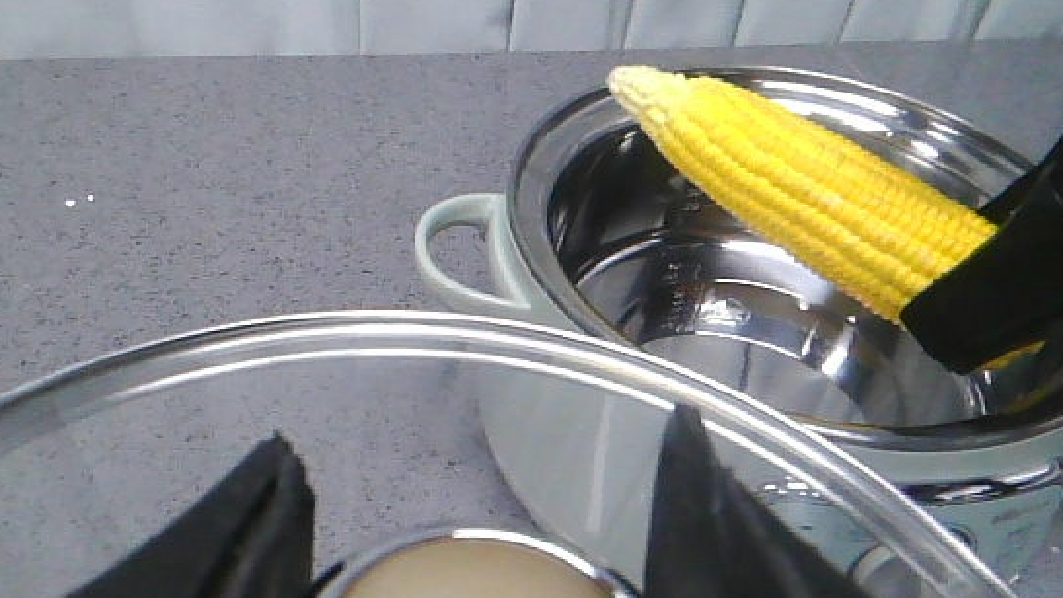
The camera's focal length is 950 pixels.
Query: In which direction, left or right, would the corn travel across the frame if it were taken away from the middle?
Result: right
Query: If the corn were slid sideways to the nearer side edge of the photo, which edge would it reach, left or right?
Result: right
